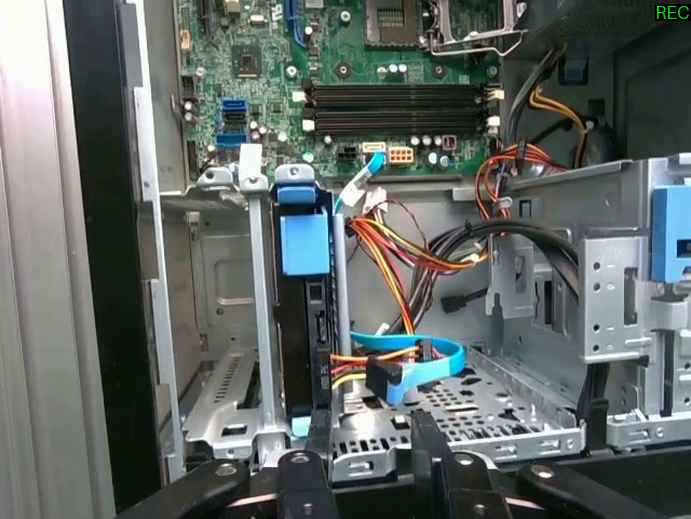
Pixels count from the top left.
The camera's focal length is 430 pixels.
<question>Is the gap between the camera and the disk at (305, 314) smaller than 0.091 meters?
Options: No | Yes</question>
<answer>No</answer>
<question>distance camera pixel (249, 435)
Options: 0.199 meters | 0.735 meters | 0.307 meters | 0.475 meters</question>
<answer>0.199 meters</answer>
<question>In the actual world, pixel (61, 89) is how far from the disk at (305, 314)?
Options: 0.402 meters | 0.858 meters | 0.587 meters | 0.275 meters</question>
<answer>0.275 meters</answer>
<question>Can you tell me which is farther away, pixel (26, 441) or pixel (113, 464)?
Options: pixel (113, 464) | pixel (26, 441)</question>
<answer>pixel (26, 441)</answer>
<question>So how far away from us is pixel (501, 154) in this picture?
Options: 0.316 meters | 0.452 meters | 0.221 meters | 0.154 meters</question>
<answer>0.316 meters</answer>
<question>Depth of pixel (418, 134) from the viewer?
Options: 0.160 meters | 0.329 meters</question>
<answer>0.329 meters</answer>
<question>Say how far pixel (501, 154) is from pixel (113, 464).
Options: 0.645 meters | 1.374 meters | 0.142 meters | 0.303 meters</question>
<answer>0.303 meters</answer>
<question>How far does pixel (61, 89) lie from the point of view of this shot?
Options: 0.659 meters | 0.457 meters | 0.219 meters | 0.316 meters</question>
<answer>0.316 meters</answer>
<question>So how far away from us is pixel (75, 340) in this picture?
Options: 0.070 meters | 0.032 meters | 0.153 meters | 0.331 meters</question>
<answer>0.331 meters</answer>
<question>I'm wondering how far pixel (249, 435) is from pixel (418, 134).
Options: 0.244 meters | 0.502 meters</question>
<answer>0.244 meters</answer>
